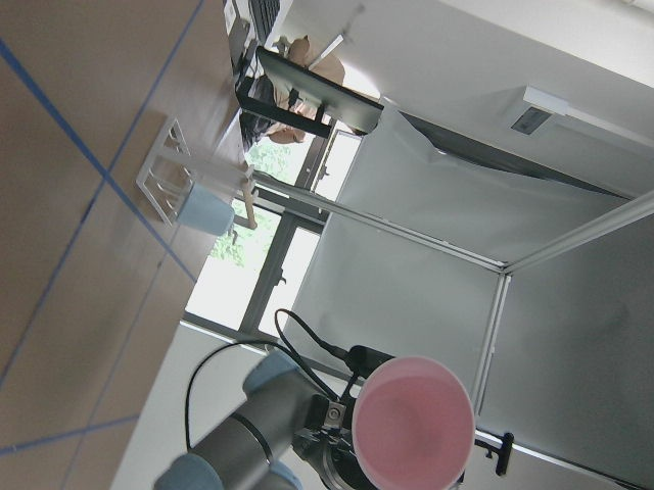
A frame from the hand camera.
[request] i need the depth for the point at (x=27, y=19)
[reply] about 44 cm
[request] How far off is the point at (x=538, y=58) from whoever took this picture?
[reply] about 231 cm
[request] What's the camera depth reading for the point at (x=141, y=77)?
[reply] about 68 cm
